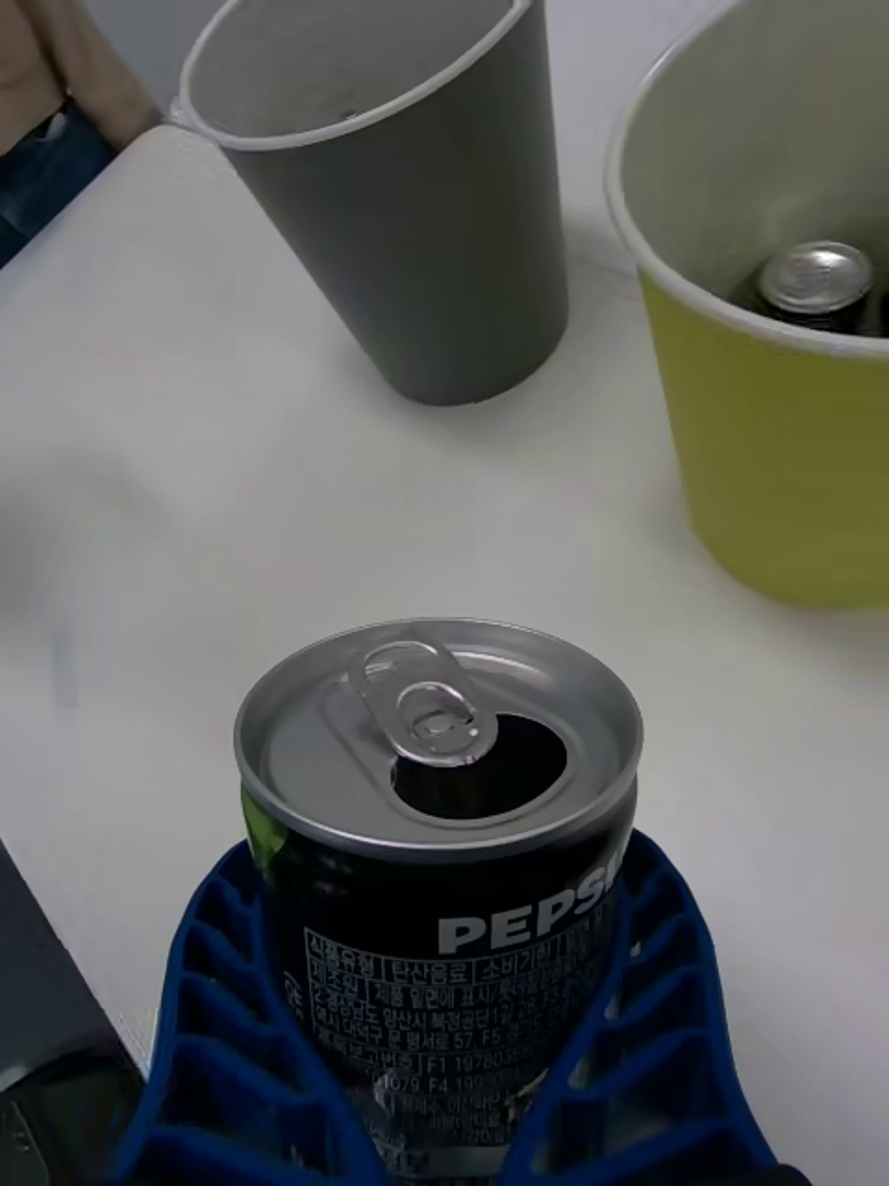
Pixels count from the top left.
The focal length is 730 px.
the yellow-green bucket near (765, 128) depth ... 0.324 meters
